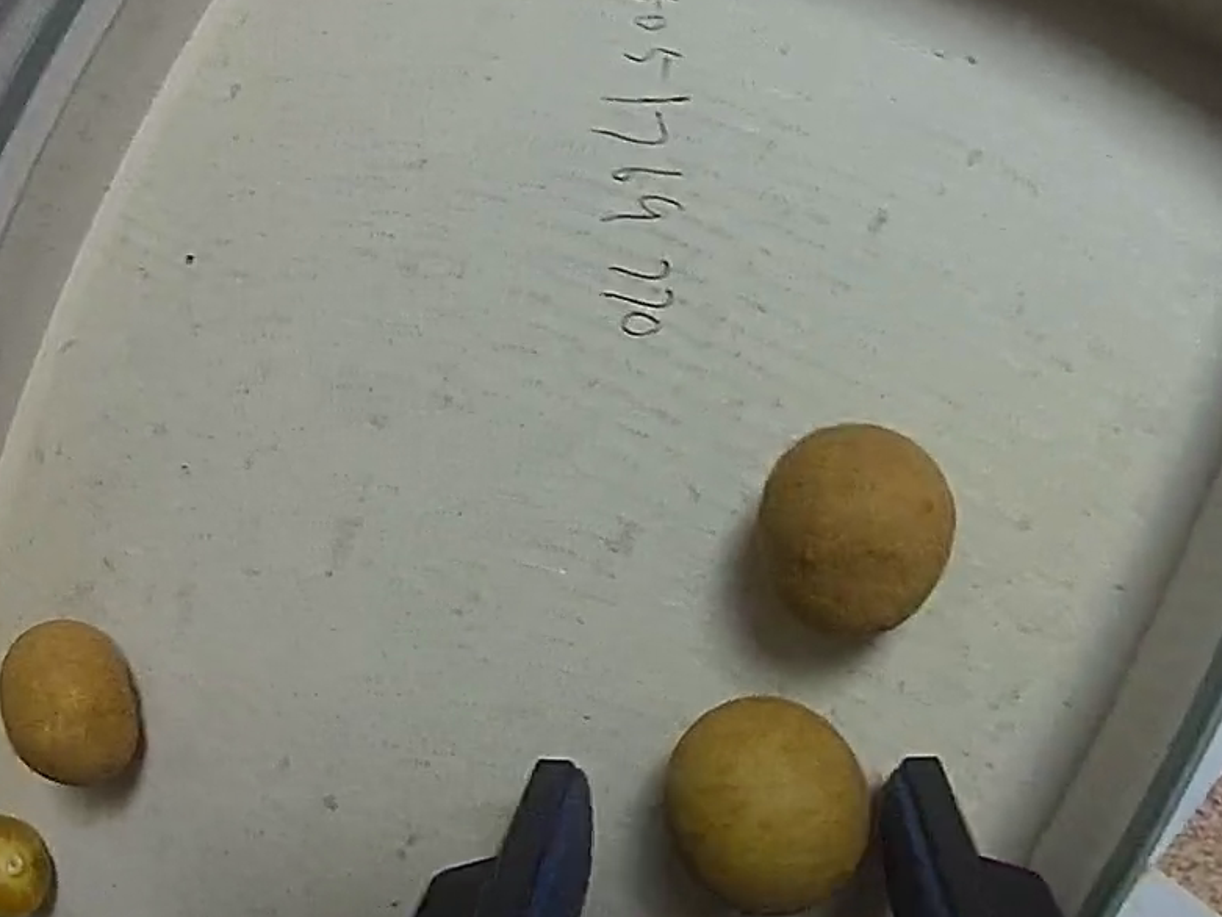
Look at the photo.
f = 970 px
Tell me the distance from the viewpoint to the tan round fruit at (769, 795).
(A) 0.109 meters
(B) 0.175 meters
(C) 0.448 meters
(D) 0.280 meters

A

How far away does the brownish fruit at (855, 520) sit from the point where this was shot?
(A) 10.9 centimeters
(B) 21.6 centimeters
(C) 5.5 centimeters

A

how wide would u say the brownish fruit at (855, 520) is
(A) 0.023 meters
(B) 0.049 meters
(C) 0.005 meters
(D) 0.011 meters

A

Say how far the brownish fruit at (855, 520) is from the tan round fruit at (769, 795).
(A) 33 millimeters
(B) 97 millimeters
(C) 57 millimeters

A

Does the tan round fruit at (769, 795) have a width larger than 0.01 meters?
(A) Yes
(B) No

A

